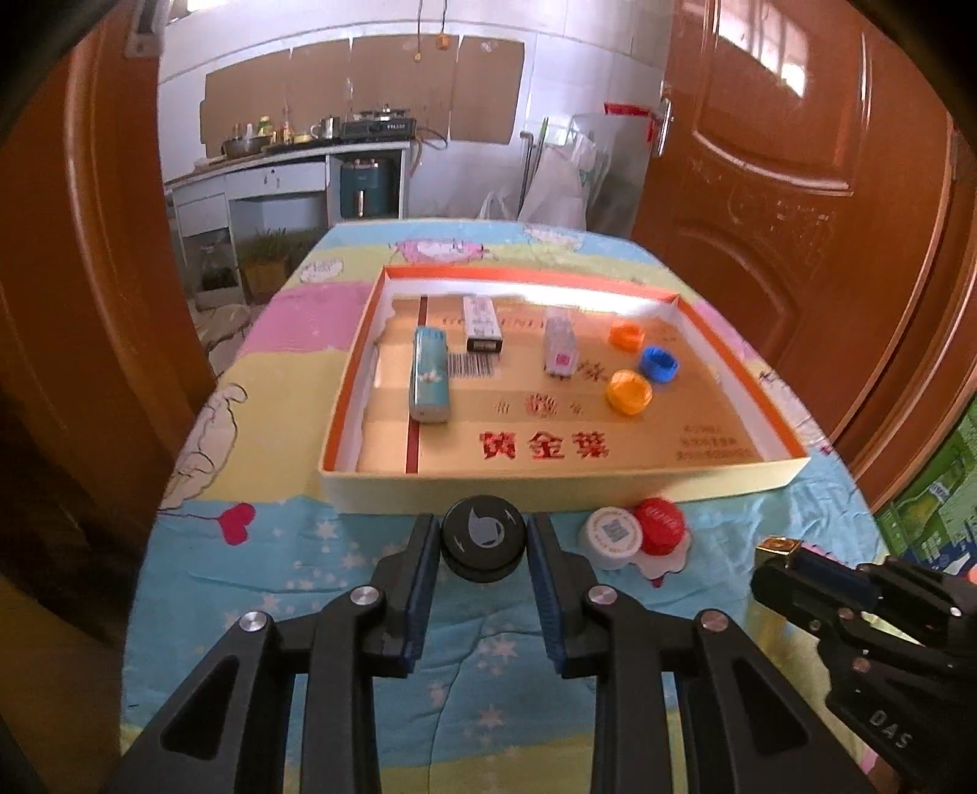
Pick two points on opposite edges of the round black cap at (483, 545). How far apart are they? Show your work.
True span ≈ 3.0 cm
Edges: (483, 495), (483, 582)
Span in the image = 582 - 495 = 87 px
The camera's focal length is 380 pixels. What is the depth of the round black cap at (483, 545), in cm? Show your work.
Depth = focal length × true span / span in the image = 380 × 3.0 / 87 = 13.1 cm
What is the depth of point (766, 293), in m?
0.55
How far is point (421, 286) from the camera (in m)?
0.32
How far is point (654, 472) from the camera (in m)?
0.17
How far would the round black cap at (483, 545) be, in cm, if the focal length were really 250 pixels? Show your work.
Depth = focal length × true span / span in the image = 250 × 3.0 / 87 = 8.6 cm
